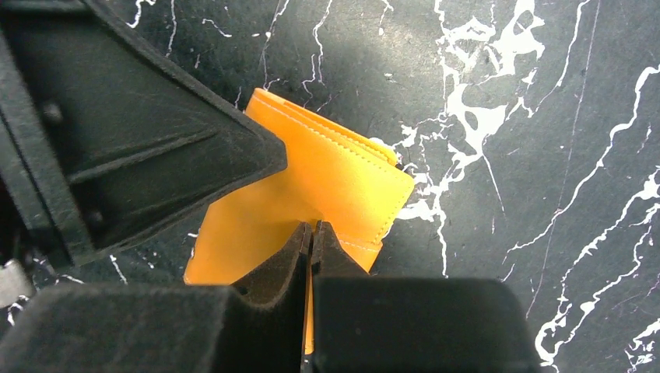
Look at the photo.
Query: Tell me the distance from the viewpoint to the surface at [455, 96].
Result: 14.9 centimeters.
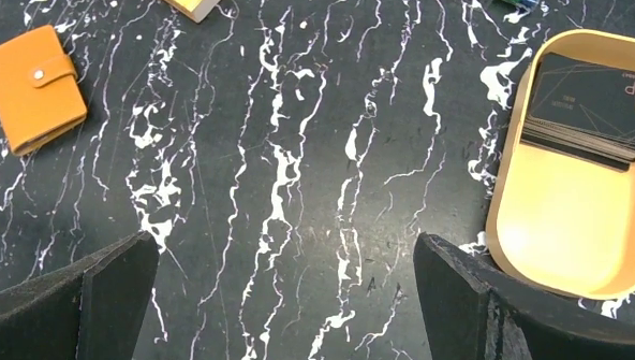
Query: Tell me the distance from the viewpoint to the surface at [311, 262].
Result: 36.6 centimeters.
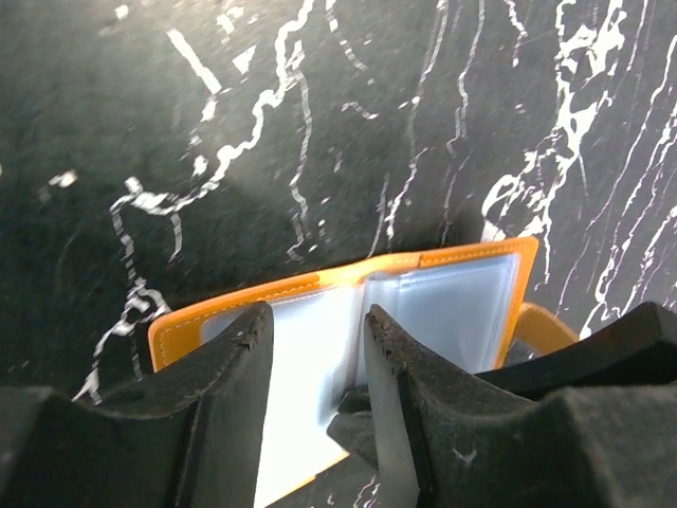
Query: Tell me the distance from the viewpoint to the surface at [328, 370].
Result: 18.0 centimeters.
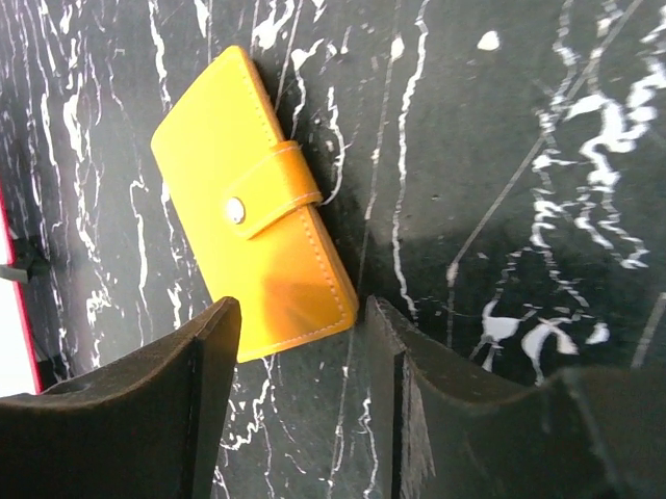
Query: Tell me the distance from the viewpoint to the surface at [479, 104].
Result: 11.6 centimeters.
